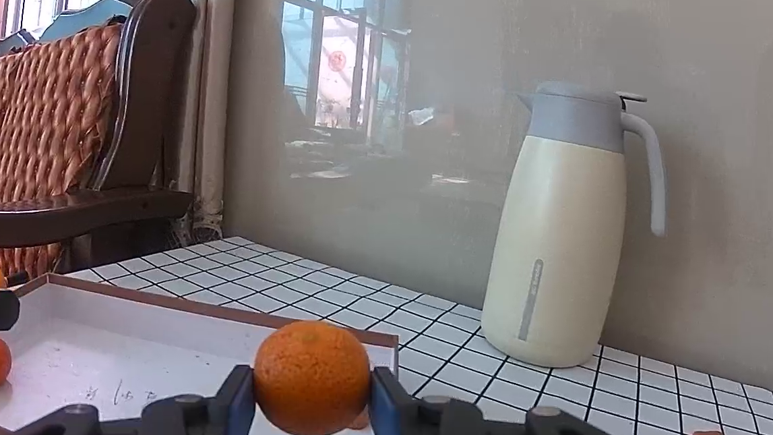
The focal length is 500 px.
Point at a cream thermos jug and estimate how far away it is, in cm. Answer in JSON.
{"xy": [560, 233], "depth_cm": 42.1}
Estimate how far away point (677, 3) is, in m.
0.406
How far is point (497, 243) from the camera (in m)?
0.488
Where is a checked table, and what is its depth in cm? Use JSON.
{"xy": [627, 408], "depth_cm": 37.5}
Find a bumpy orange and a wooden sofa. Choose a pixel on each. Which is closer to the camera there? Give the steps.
Bumpy orange: at (312, 377), depth: about 12.7 cm
Wooden sofa: at (21, 137), depth: about 86.8 cm
Compare the depths: 12.7 < 86.8
Answer: bumpy orange
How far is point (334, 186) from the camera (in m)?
0.731
